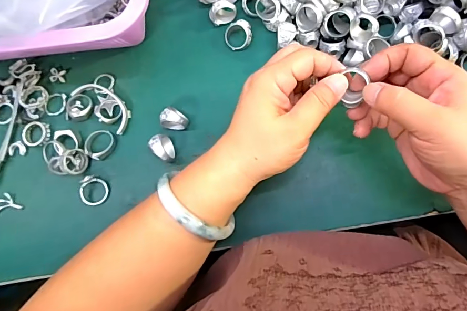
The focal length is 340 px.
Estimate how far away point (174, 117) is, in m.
0.301
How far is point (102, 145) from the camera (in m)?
0.309
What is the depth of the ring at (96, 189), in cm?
30.2
